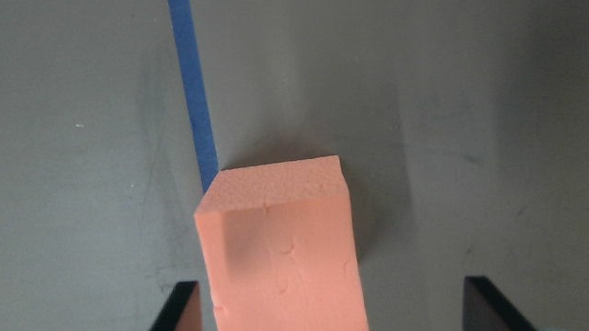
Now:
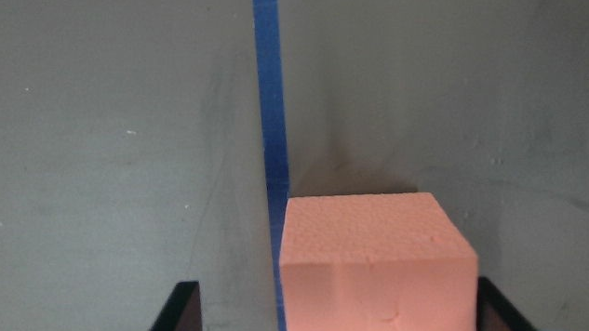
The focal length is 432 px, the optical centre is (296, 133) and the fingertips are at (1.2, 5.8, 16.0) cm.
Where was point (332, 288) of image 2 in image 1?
[238, 231]
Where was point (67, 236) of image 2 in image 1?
[35, 218]
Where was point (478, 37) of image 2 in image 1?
[365, 20]
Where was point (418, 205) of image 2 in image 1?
[322, 164]
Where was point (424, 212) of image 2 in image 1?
[325, 169]
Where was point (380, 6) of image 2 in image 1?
[277, 1]
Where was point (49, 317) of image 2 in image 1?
[28, 289]
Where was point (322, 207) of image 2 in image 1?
[244, 174]
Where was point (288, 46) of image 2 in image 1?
[203, 42]
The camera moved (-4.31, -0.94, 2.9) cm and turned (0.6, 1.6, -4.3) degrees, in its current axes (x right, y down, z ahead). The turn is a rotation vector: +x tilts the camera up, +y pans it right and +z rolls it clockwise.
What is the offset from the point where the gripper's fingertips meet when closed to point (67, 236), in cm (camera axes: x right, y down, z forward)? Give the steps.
In image 1: (35, 218)
Lens distortion: small
Corrected for the turn = (35, 218) rotated by (-0.6, -1.6, 4.3) degrees = (12, 204)
Disparity in x = 12 - 67 = -55 px
Pixels from centre = 12 - 296 = -284 px
Depth = (focal length * move right - pixels from centre * move ahead) / disparity = (432 * (-4.31) - (-284) * 2.9) / (-55) = (-1861.92 - (-823.6)) / (-55) = -1038.32 / (-55) = 18.9 cm
Right of the camera = (x - centre x) * depth / focal length = (67 - 296) * 18.9 / 432 = -10.0 cm
Down from the camera = (y - centre y) * depth / focal length = (236 - 133) * 18.9 / 432 = 4.5 cm
From the fingertips = (right, down, depth) - fingertips = (-10.0, 4.5, 18.9) - (1.2, 5.8, 16.0) = (-11.2, -1.3, 2.9) cm
Between the fingers? no
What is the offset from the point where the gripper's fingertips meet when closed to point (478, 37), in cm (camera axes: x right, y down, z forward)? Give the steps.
In image 1: (365, 20)
Lens distortion: small
Corrected for the turn = (365, 20) rotated by (-0.6, -1.6, 4.3) degrees = (361, 30)
Disparity in x = 361 - 478 = -117 px
Pixels from centre = 361 - 296 = 65 px
Depth = (focal length * move right - pixels from centre * move ahead) / disparity = (432 * (-4.31) - 65 * 2.9) / (-117) = (-1861.92 - 188.5) / (-117) = -2050.42 / (-117) = 17.5 cm
Right of the camera = (x - centre x) * depth / focal length = (478 - 296) * 17.5 / 432 = 7.4 cm
Down from the camera = (y - centre y) * depth / focal length = (37 - 133) * 17.5 / 432 = -3.9 cm
From the fingertips = (right, down, depth) - fingertips = (7.4, -3.9, 17.5) - (1.2, 5.8, 16.0) = (6.2, -9.7, 1.5) cm
Between the fingers? no
